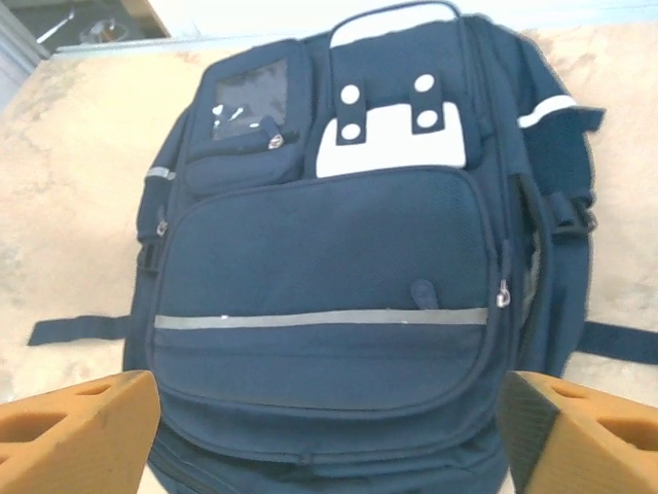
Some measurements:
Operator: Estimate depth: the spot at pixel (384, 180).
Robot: 10 inches
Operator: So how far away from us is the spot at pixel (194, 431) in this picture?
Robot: 10 inches
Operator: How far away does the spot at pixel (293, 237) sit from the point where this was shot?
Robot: 11 inches
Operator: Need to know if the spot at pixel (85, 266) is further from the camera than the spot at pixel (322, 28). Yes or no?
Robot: no
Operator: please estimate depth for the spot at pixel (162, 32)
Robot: 26 inches
